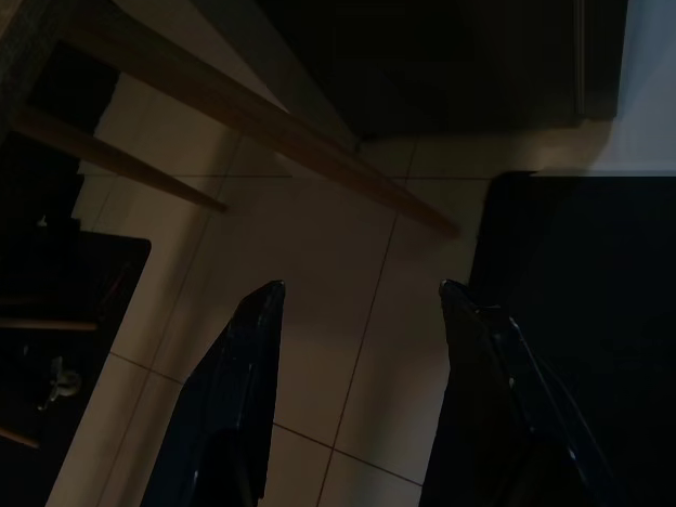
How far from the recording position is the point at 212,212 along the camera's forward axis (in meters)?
1.28

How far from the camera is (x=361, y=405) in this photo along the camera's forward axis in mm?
847

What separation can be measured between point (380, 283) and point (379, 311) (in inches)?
2.40

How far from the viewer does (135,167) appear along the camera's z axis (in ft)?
3.04

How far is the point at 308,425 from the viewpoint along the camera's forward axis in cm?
88.5

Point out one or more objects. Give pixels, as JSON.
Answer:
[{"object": "tiled floor", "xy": [348, 273]}]

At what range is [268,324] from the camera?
0.09 metres

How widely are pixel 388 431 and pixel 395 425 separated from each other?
1.9cm

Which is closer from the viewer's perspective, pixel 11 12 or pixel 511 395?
pixel 511 395

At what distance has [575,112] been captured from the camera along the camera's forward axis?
80.2cm

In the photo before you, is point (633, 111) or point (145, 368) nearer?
point (633, 111)

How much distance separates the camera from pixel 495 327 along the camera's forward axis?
0.274 ft

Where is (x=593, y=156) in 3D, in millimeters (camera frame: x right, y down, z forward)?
(482, -183, 813)

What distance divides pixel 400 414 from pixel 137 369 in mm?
772

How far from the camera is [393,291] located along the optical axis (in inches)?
35.32

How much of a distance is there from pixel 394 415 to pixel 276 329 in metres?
0.78

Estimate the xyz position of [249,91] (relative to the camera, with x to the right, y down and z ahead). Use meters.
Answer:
(-0.098, -0.180, 0.479)

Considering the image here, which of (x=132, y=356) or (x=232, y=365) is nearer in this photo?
(x=232, y=365)
